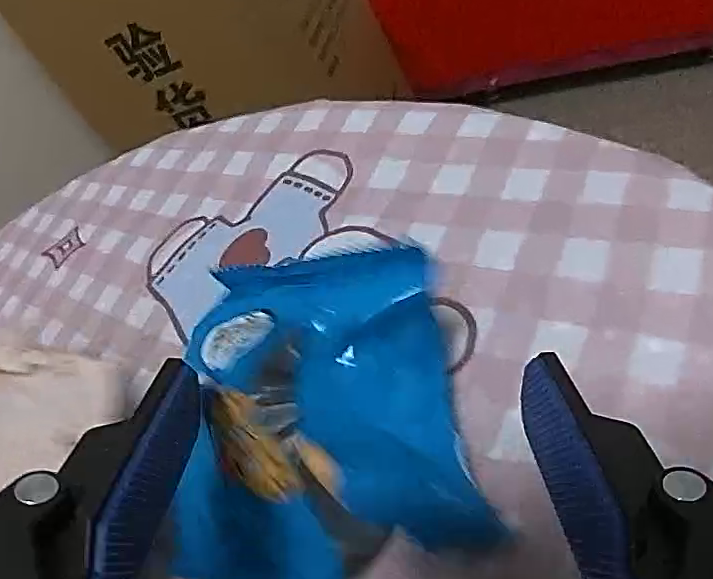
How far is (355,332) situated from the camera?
0.13 m

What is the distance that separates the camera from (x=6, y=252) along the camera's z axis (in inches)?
11.83

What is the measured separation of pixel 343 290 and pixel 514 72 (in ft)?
3.71

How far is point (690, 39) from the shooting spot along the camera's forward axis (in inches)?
38.46

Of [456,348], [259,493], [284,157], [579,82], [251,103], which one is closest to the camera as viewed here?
[259,493]

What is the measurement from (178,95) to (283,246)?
2.629 ft

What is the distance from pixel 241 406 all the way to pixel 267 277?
3.3 cm

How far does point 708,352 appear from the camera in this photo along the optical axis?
0.394 feet

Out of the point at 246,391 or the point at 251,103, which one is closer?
the point at 246,391

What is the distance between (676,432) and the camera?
0.12m

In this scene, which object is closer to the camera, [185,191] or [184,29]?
[185,191]

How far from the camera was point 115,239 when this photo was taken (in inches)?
9.99

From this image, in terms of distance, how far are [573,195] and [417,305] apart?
0.06 m

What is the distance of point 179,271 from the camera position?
22.1 centimetres

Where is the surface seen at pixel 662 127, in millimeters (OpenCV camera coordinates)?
(559, -281, 998)

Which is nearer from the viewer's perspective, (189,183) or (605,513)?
(605,513)

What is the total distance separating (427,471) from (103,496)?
2.41 inches

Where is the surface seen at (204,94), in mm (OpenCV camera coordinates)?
(-236, -296, 896)

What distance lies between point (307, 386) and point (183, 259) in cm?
11.5

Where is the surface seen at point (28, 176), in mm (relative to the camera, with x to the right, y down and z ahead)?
(-545, -173, 908)

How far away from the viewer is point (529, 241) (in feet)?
0.53

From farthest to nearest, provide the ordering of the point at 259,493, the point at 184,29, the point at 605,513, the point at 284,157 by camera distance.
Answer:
1. the point at 184,29
2. the point at 284,157
3. the point at 259,493
4. the point at 605,513

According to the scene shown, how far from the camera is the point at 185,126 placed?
959 millimetres
